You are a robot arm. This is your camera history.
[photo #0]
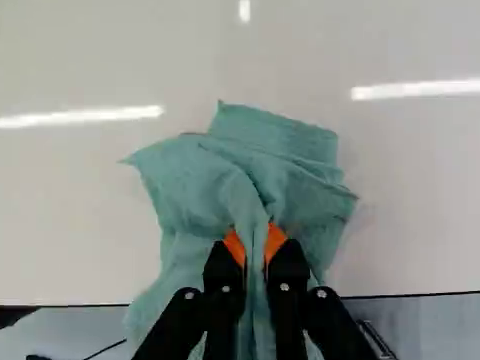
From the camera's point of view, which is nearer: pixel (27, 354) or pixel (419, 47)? Pixel (419, 47) is nearer.
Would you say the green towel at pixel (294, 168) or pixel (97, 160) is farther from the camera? Looks like pixel (97, 160).
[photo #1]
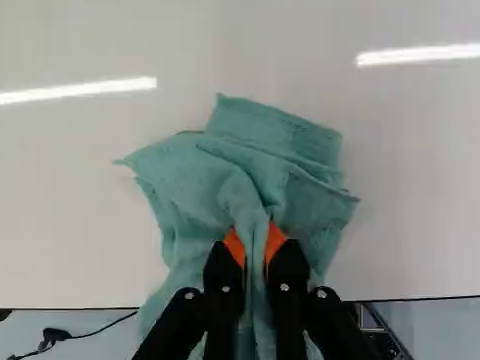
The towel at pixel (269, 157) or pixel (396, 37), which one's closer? The towel at pixel (269, 157), by the look of it.
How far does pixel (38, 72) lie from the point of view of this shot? Its depth is about 24.6 cm.
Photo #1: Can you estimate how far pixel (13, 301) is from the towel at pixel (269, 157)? Roughly 30.7 cm in a straight line.
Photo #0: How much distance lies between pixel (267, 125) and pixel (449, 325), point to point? Roughly 111.1 cm.
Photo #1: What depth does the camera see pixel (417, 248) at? Depth: 18.3 cm.
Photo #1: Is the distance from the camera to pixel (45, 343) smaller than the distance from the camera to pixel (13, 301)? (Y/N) N
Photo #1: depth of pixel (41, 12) Looks like 24.7 cm.
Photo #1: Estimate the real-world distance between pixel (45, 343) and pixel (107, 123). approx 150.2 cm
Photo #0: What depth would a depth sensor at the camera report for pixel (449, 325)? Roughly 78.5 cm from the viewpoint.
